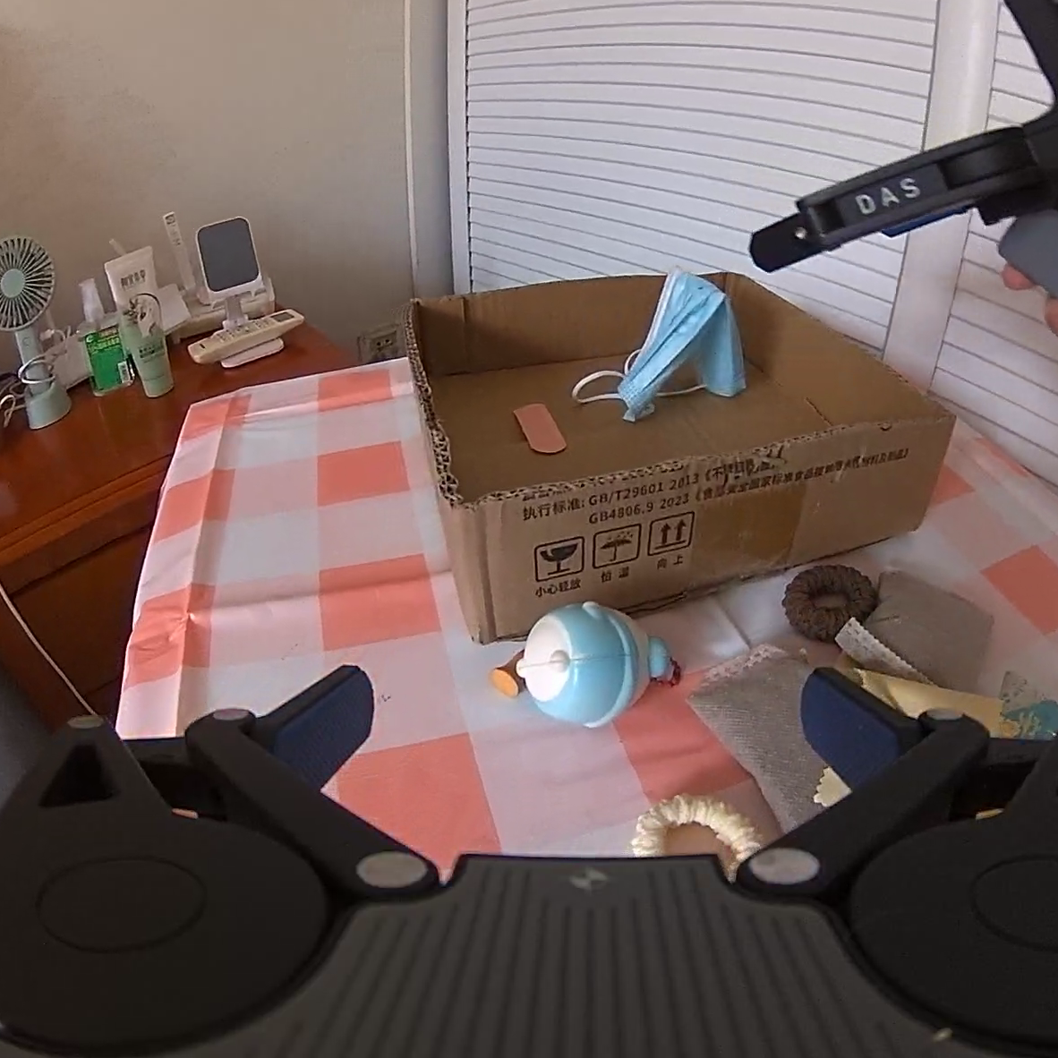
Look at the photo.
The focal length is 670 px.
[INFO] width of the pale blue round toy in scene: 0.047 m.
[INFO] nearer to lens (the cardboard box / the pale blue round toy): The pale blue round toy.
